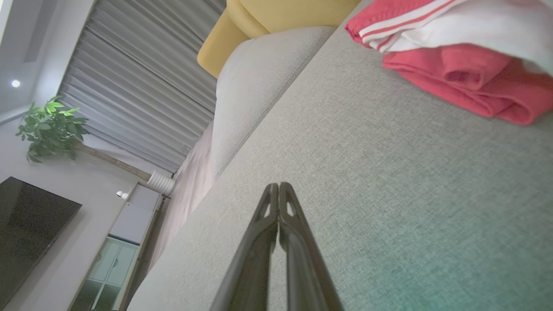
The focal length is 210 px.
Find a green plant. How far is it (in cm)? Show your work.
Position in the image: (49, 127)
Edge pixels: (49, 100), (54, 157)
Size in pixels = sqrt((54 - 49)^2 + (157 - 100)^2) = 57 px
Actual size: about 69.6 cm
Depth = focal length * actual size / size in pixels = 210 * 69.6 / 57 = 256.4 cm
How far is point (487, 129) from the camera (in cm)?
11.5
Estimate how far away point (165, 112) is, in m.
3.364
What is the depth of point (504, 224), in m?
0.094
